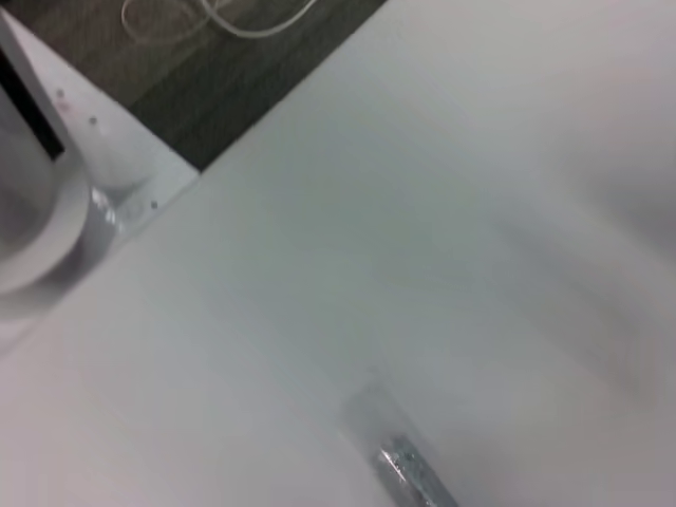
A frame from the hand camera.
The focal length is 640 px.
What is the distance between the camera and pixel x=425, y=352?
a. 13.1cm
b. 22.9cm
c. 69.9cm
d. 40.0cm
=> b
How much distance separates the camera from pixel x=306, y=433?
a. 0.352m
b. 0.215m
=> b
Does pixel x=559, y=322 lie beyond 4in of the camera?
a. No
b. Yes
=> b
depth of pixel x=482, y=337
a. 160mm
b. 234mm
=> b
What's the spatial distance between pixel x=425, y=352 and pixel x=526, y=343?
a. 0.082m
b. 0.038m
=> b
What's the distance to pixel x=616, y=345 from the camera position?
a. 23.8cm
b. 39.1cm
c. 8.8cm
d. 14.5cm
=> a
